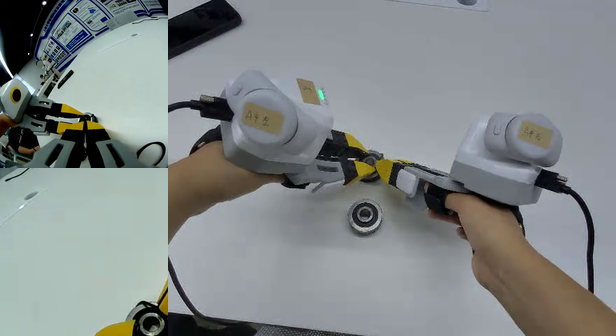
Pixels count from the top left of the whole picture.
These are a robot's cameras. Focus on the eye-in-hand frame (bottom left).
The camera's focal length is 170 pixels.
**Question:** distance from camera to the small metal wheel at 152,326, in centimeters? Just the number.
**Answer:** 12.2

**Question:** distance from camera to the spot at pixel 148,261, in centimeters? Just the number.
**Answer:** 18.1

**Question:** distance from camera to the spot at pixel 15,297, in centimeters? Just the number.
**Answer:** 21.3

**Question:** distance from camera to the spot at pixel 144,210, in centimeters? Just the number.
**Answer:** 24.7

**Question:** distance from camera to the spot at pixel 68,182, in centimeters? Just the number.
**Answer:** 43.0

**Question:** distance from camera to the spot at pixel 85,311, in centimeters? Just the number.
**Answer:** 16.7

